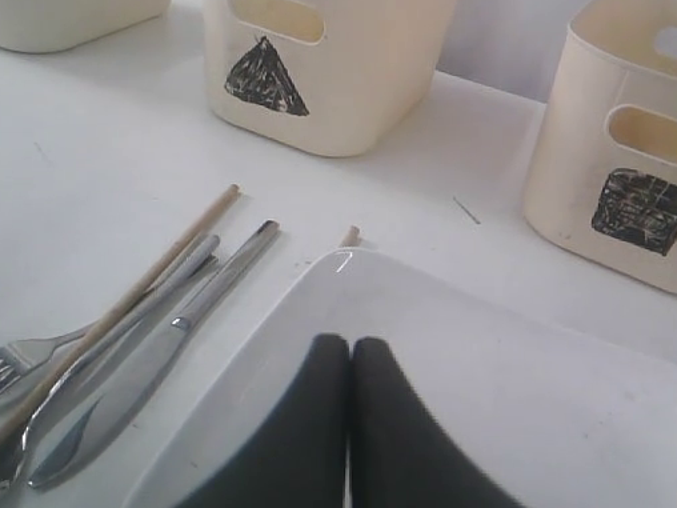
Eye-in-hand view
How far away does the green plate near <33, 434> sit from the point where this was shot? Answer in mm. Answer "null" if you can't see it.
null

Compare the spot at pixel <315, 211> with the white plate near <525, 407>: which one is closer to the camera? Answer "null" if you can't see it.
The white plate near <525, 407>.

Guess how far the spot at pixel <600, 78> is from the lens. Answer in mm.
Roughly 406mm.

